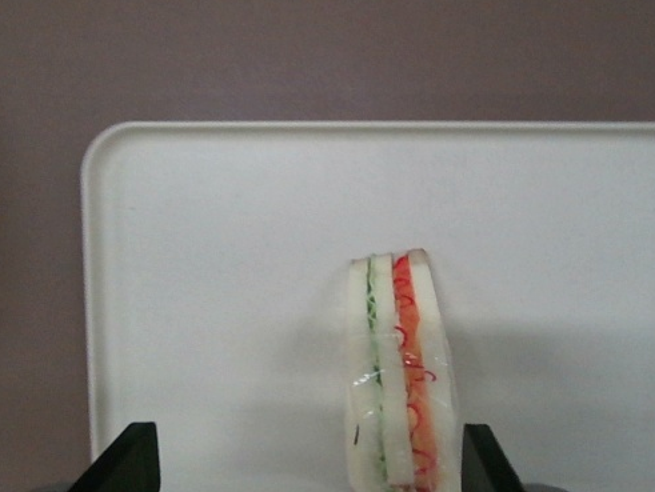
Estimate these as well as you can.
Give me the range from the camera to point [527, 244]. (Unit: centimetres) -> Roughly 30.9 centimetres.
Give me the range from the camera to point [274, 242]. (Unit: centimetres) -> Roughly 32.3 centimetres.
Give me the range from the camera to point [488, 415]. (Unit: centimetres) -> Roughly 31.5 centimetres.
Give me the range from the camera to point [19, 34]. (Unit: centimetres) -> Roughly 33.5 centimetres.
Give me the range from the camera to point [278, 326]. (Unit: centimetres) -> Roughly 32.5 centimetres.
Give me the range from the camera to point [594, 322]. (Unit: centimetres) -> Roughly 30.7 centimetres.
